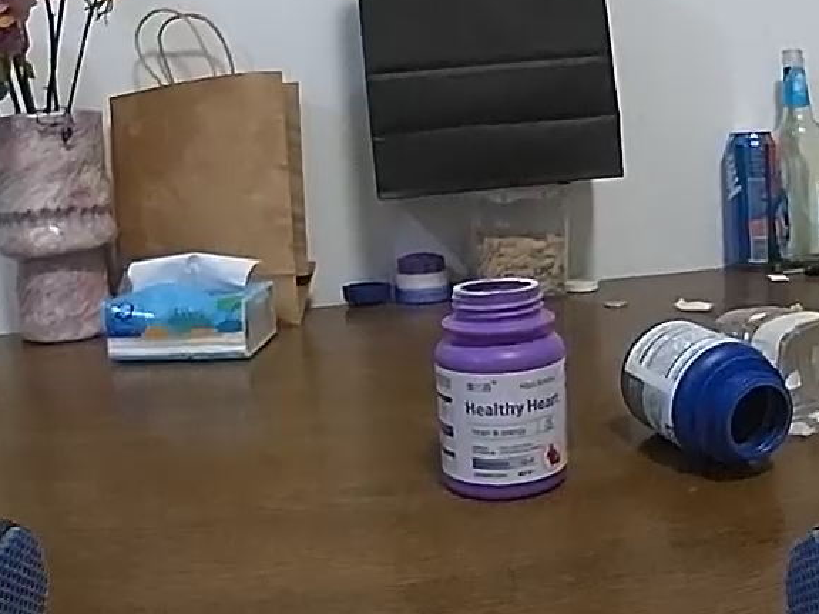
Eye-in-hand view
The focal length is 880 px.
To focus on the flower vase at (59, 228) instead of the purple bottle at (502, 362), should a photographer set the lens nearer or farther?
farther
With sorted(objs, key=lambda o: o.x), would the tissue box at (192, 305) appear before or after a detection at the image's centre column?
before
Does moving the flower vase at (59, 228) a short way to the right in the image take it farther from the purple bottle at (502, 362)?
no
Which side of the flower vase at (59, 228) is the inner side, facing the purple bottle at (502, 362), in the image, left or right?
right
